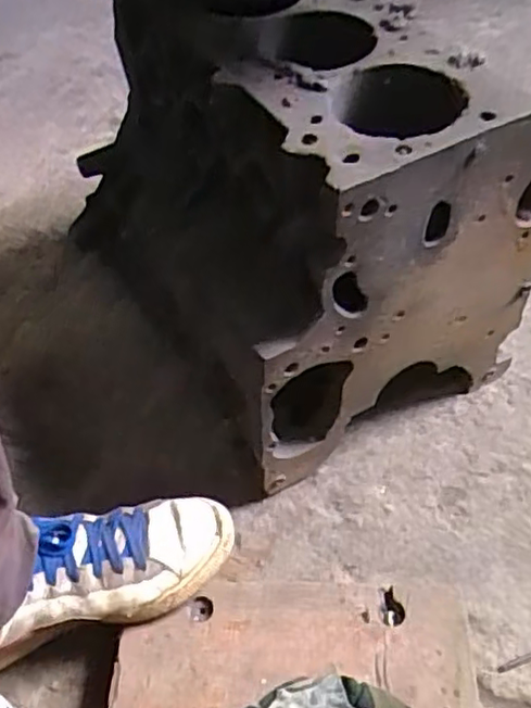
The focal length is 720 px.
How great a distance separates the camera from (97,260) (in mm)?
872

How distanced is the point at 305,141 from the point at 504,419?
372 millimetres

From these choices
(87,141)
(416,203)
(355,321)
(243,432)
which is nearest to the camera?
(416,203)

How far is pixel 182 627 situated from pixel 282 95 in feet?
1.36

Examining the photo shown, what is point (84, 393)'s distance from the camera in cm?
77.9

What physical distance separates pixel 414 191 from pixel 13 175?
759mm

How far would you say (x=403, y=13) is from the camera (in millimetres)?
579

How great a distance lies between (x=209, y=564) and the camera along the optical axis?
21.85 inches

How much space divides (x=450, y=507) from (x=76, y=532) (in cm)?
33.8

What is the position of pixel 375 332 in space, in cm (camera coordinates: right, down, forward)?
(8.6, -1.6, 57.1)

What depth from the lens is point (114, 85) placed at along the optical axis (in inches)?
47.13

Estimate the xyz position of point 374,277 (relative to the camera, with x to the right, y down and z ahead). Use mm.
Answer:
(77, -54, 521)

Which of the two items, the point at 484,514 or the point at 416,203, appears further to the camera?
the point at 484,514

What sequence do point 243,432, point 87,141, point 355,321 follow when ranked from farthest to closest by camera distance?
1. point 87,141
2. point 243,432
3. point 355,321

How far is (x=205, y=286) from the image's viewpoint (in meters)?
0.66

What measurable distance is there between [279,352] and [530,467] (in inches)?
11.97

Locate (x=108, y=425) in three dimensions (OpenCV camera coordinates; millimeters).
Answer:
(-167, 76, 747)

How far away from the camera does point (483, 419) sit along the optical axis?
713mm

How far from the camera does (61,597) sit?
527mm

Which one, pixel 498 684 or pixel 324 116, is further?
pixel 498 684

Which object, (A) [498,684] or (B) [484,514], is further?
(B) [484,514]

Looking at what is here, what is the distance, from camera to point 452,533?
0.65 metres

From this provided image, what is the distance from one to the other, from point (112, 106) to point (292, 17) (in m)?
0.62
